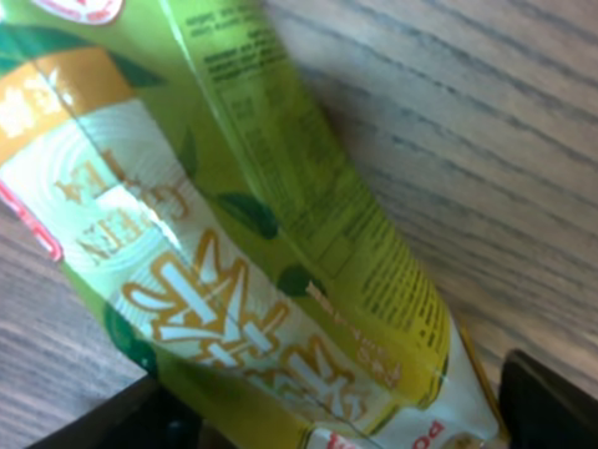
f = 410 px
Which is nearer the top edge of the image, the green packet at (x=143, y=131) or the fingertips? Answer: the green packet at (x=143, y=131)
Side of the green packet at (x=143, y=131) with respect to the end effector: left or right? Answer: left
